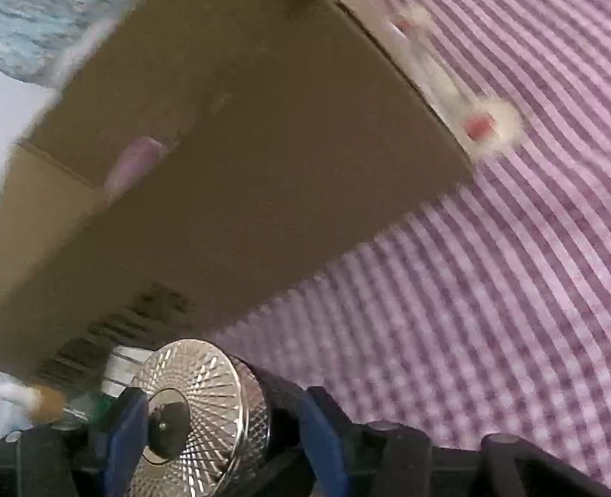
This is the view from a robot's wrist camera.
1. what is distance of the box @ (214, 191) to the camera
(Unit: inches)
9.4 inches.
2. whether the jar @ (196, 430) is farther from the viewer than the pink checked cloth @ (582, 301)
True or false?
False.
3. Between the box @ (214, 191) and the pink checked cloth @ (582, 301), what's the distance, in inches?
6.2 inches.
4. What's the range from the camera to pixel (224, 39), in inches?
16.0 inches.
5. For this image, is pixel (316, 381) less than 5 inches away from the camera? True or false?
False.
6. depth from camera for pixel (455, 421)
(Unit: inches)
7.4 inches.
7. In this image, which is closer: pixel (398, 318) or pixel (41, 363)?
Pixel (398, 318).
8. Find which of pixel (83, 381) and pixel (554, 207) lies farther from the camera.
Pixel (83, 381).
